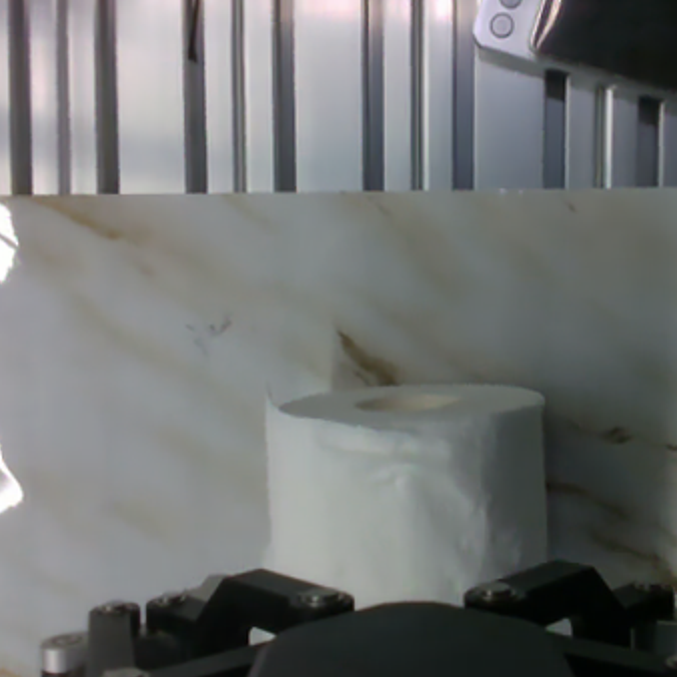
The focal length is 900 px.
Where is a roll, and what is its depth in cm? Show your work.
Location: (407, 497)
Edges: (270, 499), (544, 494)
Apparent span = √((544 − 270)² + (499 − 494)²) = 274 px
Actual span ≈ 10.2 cm
Depth = focal length × actual span ÷ apparent span = 900 × 10.2 ÷ 274 = 33.5 cm
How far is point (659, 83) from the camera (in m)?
0.377
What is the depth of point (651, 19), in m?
0.376
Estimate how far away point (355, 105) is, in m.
0.400
